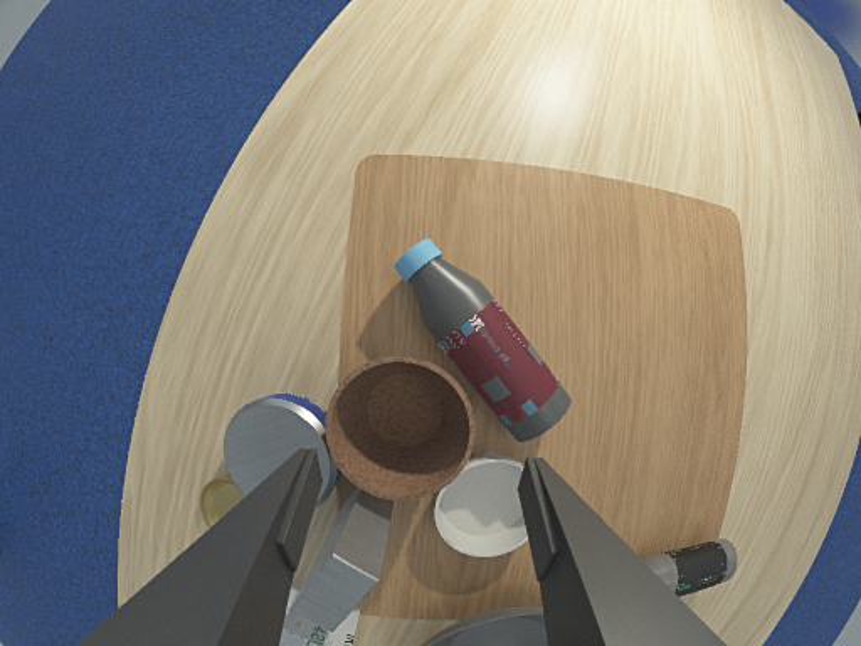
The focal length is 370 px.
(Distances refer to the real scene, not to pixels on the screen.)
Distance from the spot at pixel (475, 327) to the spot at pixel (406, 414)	8.5 cm
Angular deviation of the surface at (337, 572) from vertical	90°
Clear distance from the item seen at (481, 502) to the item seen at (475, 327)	1.4 cm
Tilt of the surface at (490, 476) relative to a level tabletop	0°
